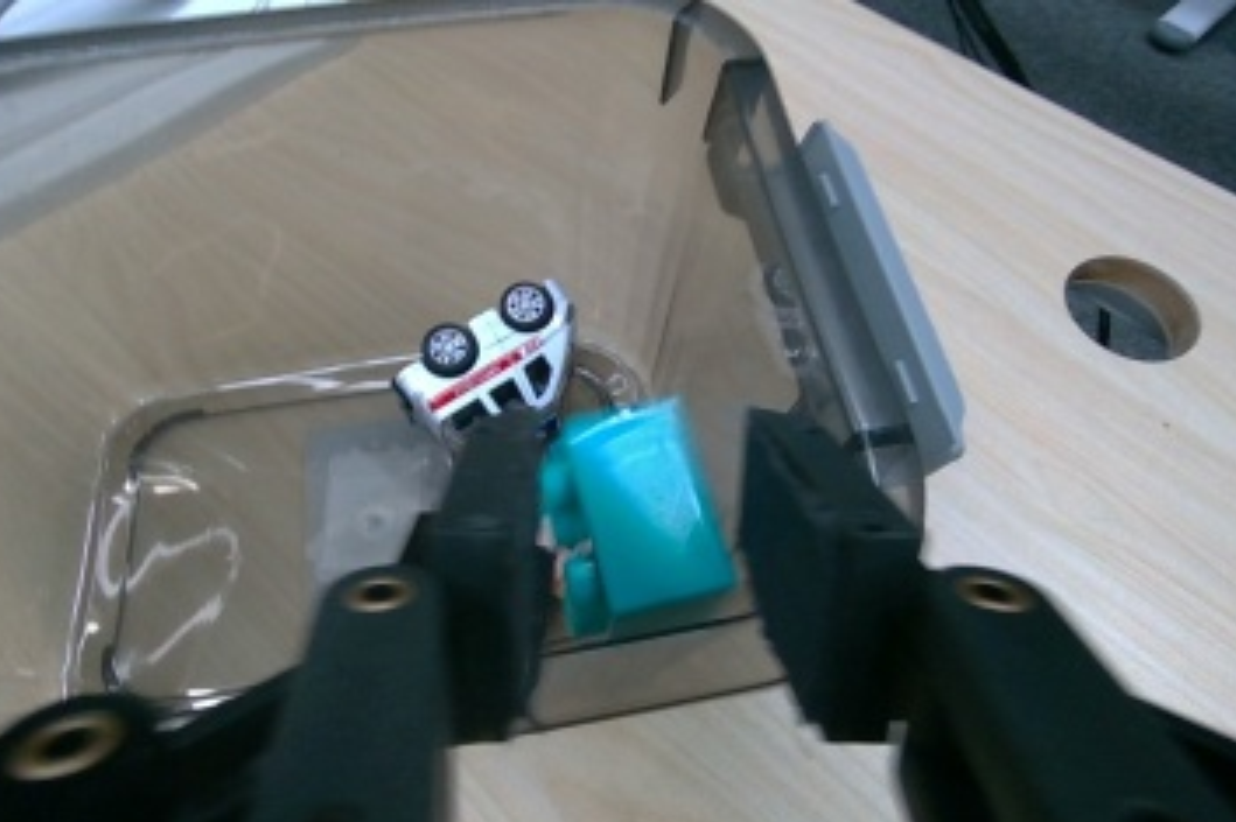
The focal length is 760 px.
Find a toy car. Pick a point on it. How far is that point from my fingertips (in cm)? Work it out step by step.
Where the fingertips would meet: pixel (636, 463), depth ≈ 11.2 cm
Toy car: pixel (484, 358), depth ≈ 23.3 cm
Ahead = object depth - fingertip depth = 23.3 - 11.2 = 12.1 cm
Right of the fingertips ≈ -3.7 cm
Down from the fingertips ≈ -2.5 cm
Total distance = √(ahead² + right² + down²) = √(12.1² + (-3.7)² + (-2.5)²) = 12.9 cm
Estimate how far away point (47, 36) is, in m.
0.18
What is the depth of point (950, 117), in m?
0.34
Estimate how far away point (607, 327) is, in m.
0.28
